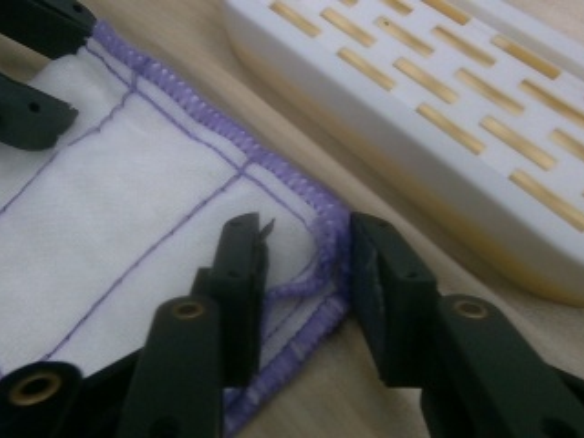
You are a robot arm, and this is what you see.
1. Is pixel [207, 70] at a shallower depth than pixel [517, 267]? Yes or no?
no
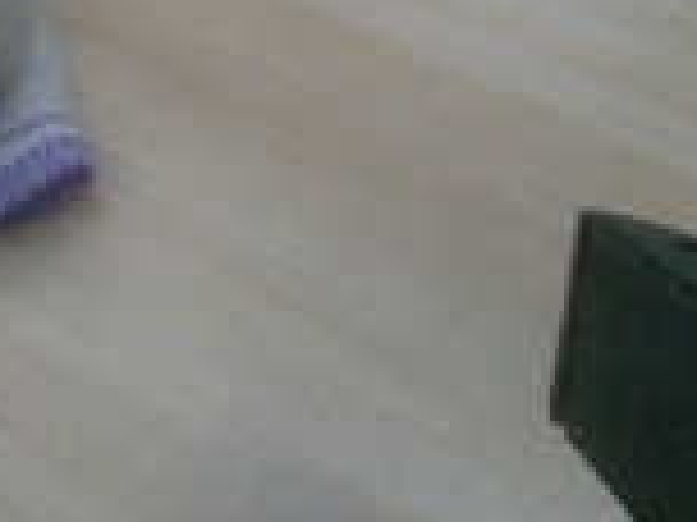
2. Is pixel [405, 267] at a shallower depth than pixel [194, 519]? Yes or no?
no
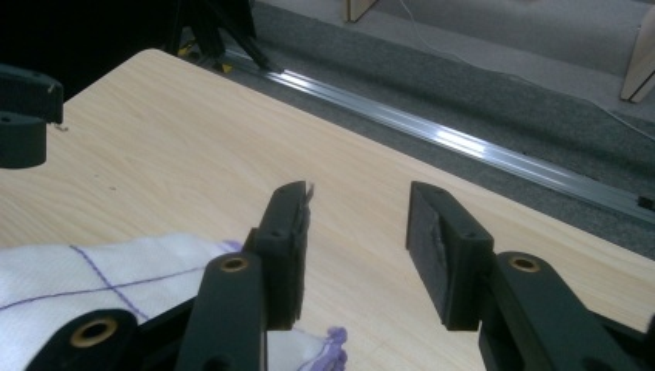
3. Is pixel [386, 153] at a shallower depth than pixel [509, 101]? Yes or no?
yes
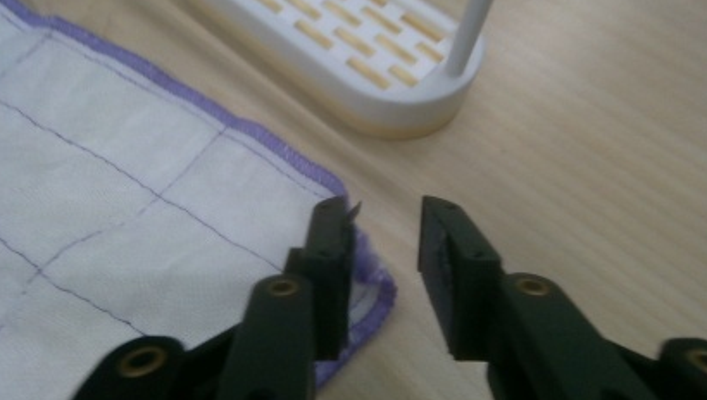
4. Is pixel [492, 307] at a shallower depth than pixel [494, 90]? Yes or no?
yes
